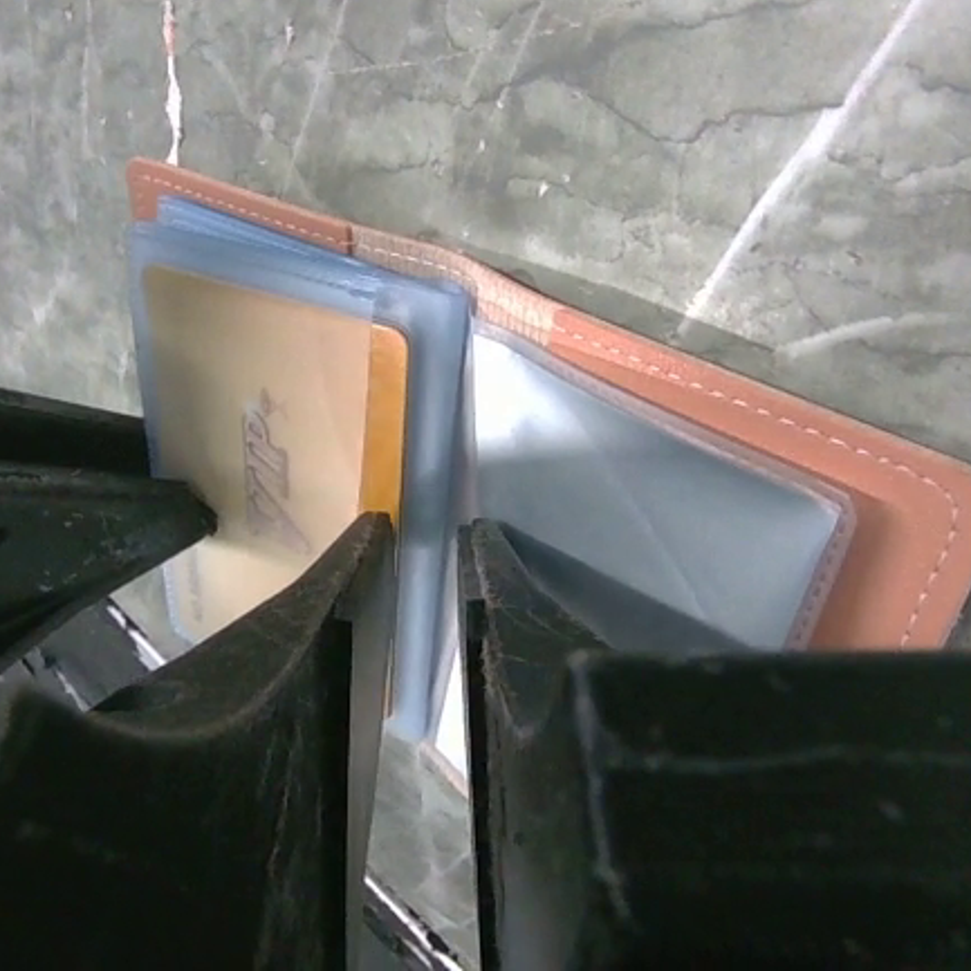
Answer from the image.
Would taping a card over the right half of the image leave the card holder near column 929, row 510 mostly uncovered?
no
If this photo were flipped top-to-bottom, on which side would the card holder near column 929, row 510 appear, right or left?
right
